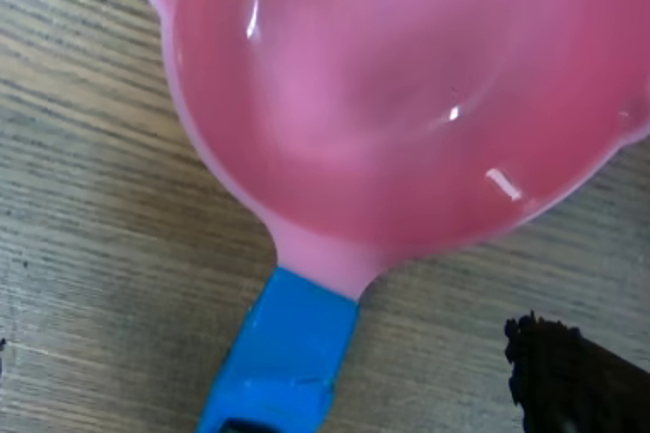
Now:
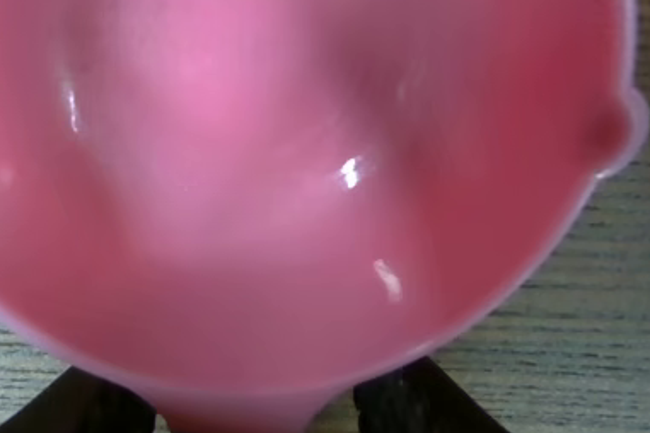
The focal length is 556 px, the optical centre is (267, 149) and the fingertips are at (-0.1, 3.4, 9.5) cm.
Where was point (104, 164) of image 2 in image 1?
[261, 66]
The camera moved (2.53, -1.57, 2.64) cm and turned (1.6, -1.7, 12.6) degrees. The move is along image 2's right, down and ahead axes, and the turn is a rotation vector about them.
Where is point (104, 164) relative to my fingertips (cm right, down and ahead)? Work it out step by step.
Match in image 1: (261, 66)
Lens distortion: small
With the camera's turn undone = (261, 66) rotated by (-1.6, 1.7, -12.6) degrees = (261, 83)
Disparity in x = 261 - 104 = 157 px
Pixels from centre = 261 - 267 = -6 px
Depth = (focal length * move right - pixels from centre * move ahead) / disparity = (556 * 2.53 - (-6) * 2.64) / 157 = (1406.68 - (-15.84)) / 157 = 1422.52 / 157 = 9.1 cm
Right of the camera = (x - centre x) * depth / focal length = (104 - 267) * 9.1 / 556 = -2.7 cm
Down from the camera = (y - centre y) * depth / focal length = (164 - 149) * 9.1 / 556 = 0.2 cm
Offset = (right, down, depth) - fingertips = (-2.7, 0.2, 9.1) - (-0.1, 3.4, 9.5) = (-2.6, -3.2, -0.4) cm
If I closed now, would that point be between the fingertips? no
